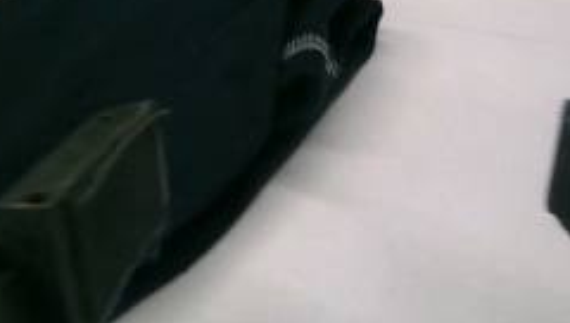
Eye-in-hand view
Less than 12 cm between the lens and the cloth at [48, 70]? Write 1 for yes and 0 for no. 0
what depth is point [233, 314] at 16.6 cm, roughly.
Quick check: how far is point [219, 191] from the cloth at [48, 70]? Just about 13.6 cm.
